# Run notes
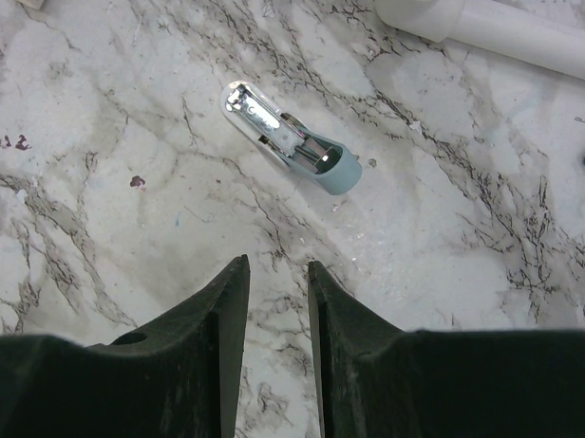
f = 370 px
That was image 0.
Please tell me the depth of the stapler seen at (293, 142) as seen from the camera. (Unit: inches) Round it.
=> ~9 inches.
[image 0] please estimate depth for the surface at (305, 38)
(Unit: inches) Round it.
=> ~10 inches.
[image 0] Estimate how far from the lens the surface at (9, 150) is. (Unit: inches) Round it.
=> ~10 inches.
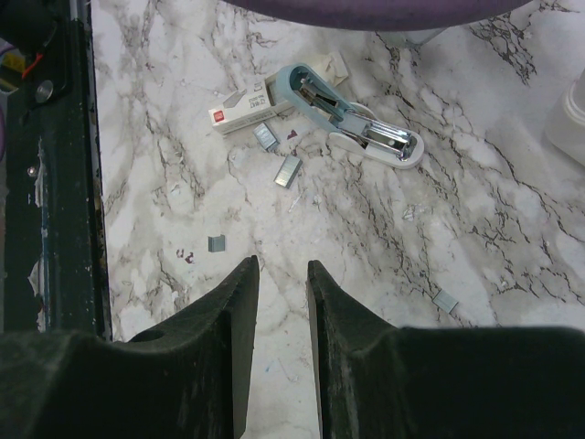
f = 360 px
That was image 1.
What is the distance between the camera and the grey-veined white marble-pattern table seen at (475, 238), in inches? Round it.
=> ~9 inches.
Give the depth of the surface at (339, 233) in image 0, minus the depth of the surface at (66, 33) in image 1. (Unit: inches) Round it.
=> -7 inches.
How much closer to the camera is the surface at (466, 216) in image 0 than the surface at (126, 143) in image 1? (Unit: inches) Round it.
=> 5 inches.
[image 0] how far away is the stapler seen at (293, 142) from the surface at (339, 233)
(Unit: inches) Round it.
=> ~3 inches.
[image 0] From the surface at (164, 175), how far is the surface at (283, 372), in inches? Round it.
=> ~6 inches.
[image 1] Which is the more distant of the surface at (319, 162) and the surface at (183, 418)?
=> The surface at (319, 162).
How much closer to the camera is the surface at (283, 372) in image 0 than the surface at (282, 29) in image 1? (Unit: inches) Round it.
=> 3 inches.
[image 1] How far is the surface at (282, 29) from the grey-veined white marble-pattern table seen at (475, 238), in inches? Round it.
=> ~10 inches.
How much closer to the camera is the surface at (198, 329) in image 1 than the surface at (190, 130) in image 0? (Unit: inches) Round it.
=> 6 inches.
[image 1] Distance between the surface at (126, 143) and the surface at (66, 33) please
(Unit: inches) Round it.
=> ~8 inches.
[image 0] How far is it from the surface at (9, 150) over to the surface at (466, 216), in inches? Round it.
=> ~12 inches.
